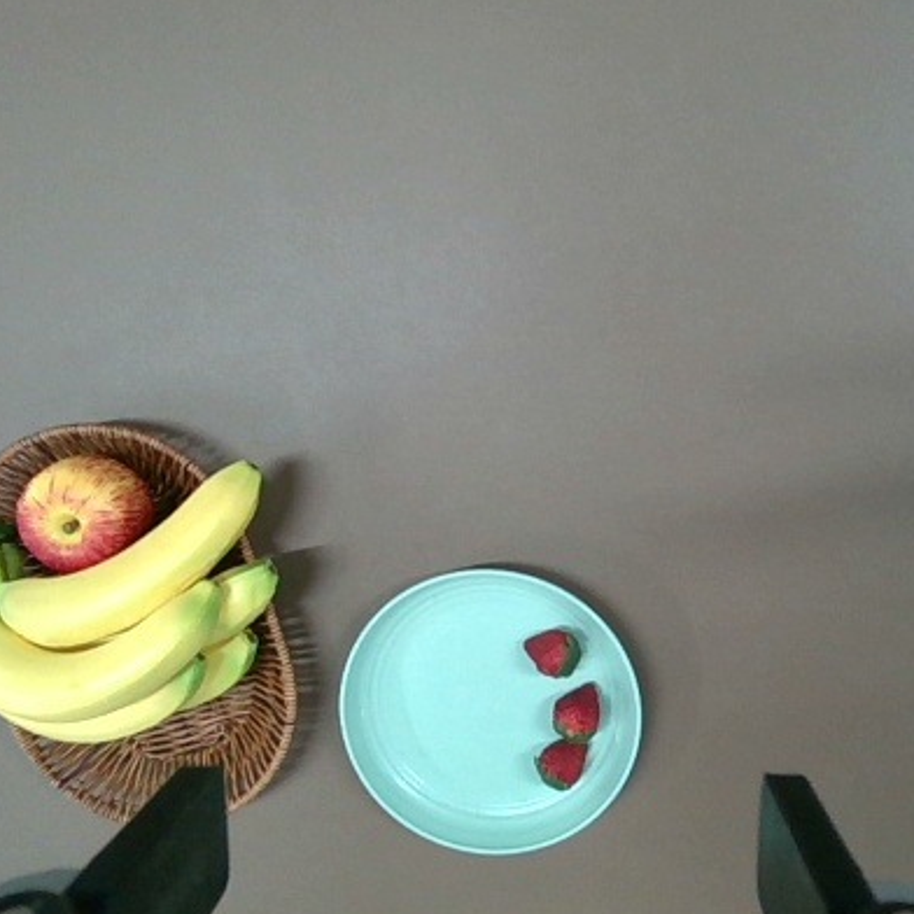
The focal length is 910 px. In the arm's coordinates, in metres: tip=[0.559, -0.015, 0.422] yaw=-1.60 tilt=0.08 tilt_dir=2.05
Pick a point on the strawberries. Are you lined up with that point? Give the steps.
Strawberries: pixel (551, 651)
Spot straight below the gripper: (583, 495)
Error right in the picture ≈ -0.022 m
Error up in the picture ≈ -0.099 m
Picture right, in the arm's axes = (cos(yaw), sin(yaw)) = (cos(-1.60), sin(-1.60)) = (-0.029, -1.000)
Picture up, in the arm's axes = (-sin(yaw), cos(yaw)) = (1.000, -0.029)
Move = error right × picture right + error up × picture up = -0.022 × (-0.029, -1.000) + (-0.099) × (1.000, -0.029) = (-0.098, 0.025) m
New position = tip + move = (0.559, -0.015) + (-0.098, 0.025) = (0.461, 0.010) m
Length of the move = √((-0.098)² + 0.025²) = 0.101 m
Lined up (within 0.02 m)? 0.101 ≥ 0.02, so no
